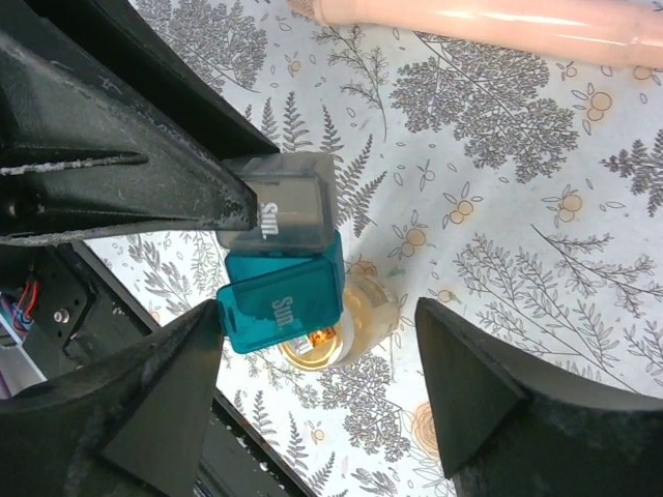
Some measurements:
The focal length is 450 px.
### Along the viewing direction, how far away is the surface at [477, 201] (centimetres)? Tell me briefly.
The surface at [477, 201] has a depth from the camera of 28.7 cm.

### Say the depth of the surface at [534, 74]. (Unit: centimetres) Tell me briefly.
The estimated depth of the surface at [534, 74] from the camera is 27.4 cm.

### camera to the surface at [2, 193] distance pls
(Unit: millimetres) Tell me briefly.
From the lens, the surface at [2, 193] is about 130 mm away.

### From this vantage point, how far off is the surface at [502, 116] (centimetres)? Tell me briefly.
From where the picture was taken, the surface at [502, 116] is about 28.0 cm away.

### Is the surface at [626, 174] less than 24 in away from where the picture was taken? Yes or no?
Yes.

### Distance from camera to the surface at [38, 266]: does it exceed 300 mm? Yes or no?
Yes.

